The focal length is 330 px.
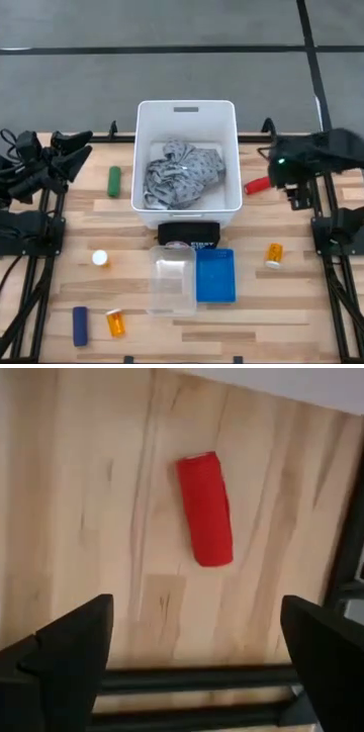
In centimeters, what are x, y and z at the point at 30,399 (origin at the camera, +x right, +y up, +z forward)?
(-12.1, 12.0, 25.6)

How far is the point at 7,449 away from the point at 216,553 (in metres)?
0.20

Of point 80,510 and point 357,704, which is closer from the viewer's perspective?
point 357,704

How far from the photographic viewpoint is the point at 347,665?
7.4cm

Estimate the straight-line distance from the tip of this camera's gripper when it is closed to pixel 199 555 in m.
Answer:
0.21

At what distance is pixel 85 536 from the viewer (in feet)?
0.97

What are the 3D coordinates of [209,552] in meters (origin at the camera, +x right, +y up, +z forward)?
(0.026, -0.002, 0.319)

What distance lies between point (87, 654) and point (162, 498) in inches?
9.48

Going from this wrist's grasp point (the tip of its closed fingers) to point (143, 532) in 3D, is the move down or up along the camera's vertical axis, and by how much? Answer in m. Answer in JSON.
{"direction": "up", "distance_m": 0.036}

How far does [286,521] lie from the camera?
359mm

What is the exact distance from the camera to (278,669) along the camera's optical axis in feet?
1.29

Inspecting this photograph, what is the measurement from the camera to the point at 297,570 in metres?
0.38

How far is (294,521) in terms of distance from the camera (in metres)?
0.36

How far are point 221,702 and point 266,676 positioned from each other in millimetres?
60

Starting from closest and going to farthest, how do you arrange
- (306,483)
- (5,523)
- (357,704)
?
(357,704) < (5,523) < (306,483)

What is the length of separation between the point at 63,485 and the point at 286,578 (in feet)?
0.84

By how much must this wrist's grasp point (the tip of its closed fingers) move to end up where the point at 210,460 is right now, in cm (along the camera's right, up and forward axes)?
(2.0, 9.9, 18.6)

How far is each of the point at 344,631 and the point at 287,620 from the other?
1.06 inches

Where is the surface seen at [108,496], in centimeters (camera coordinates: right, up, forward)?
(-6.6, 4.9, 29.3)

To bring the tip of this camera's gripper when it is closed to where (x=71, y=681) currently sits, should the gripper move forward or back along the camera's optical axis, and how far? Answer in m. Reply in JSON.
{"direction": "back", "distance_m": 0.038}

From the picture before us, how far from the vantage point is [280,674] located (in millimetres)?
391

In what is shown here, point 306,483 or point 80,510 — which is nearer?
point 80,510

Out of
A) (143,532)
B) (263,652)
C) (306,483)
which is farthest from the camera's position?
(263,652)

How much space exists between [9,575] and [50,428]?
5.20 inches

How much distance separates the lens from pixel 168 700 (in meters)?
0.36

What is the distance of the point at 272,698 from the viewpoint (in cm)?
40.8
